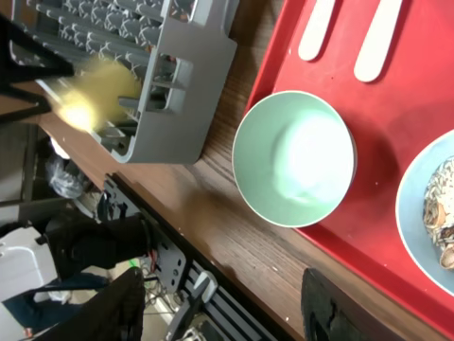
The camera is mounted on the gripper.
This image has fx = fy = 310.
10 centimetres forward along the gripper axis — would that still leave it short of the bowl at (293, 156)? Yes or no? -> yes
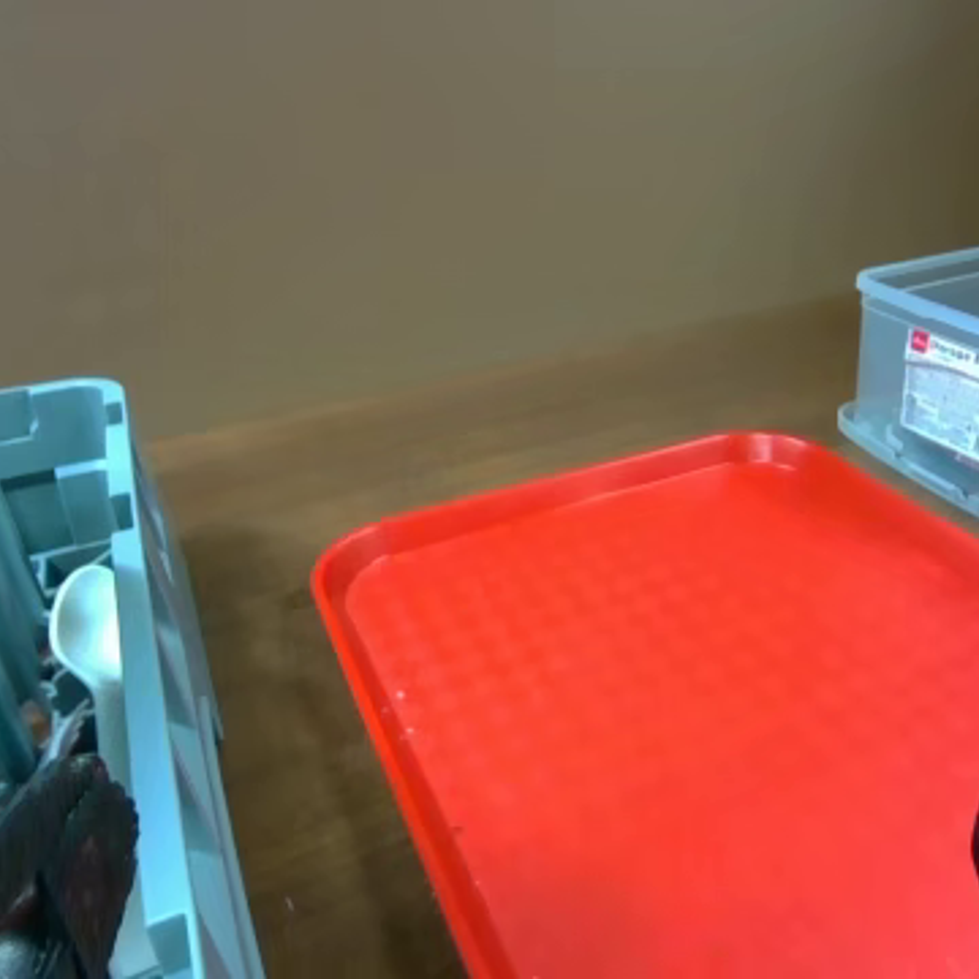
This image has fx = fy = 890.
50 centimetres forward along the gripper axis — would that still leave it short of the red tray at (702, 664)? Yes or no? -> no
